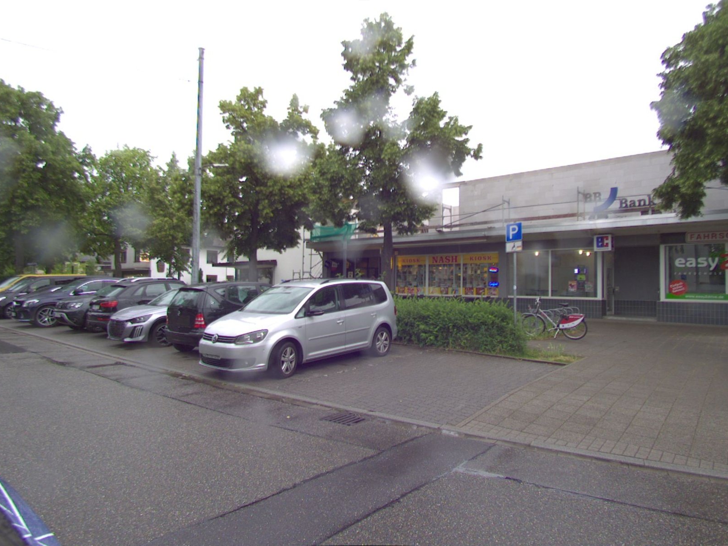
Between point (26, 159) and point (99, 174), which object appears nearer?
point (26, 159)

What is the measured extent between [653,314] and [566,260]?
5.03m

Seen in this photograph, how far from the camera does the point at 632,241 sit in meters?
17.6

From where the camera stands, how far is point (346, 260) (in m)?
23.1

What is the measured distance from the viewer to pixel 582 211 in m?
18.5

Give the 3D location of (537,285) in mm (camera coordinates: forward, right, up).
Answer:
(20246, 7750, -546)

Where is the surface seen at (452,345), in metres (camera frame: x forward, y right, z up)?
(10.47, 2.03, -1.63)

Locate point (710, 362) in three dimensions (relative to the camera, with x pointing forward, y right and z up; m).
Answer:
(8.73, 6.69, -1.68)

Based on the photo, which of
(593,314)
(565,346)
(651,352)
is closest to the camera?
(651,352)

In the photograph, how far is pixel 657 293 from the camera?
724 inches

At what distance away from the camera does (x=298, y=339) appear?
7.78 meters

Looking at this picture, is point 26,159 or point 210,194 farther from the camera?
point 26,159

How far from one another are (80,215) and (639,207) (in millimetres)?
35899

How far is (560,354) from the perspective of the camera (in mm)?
9630

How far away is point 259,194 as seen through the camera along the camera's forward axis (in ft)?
75.8

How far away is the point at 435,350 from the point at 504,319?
5.66ft

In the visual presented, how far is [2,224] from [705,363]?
32891mm

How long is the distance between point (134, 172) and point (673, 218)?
3323cm

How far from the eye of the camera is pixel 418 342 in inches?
430

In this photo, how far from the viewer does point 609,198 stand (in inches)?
677

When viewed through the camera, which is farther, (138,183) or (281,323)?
(138,183)

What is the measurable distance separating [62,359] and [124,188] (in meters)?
29.0

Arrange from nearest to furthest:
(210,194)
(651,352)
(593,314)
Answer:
1. (651,352)
2. (593,314)
3. (210,194)
